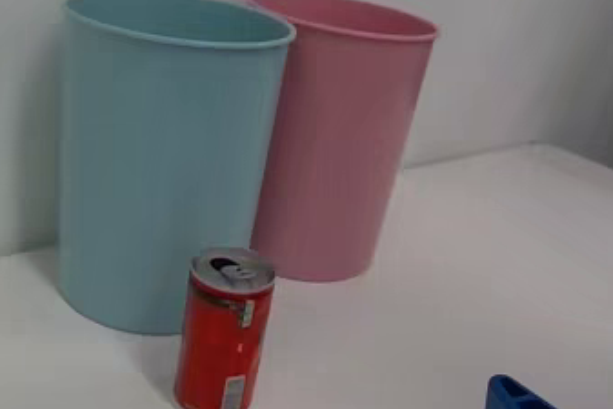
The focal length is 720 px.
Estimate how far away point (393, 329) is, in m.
0.556
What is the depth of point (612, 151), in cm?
121.4
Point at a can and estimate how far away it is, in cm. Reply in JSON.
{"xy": [224, 331], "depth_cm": 40.6}
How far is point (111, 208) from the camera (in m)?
0.476
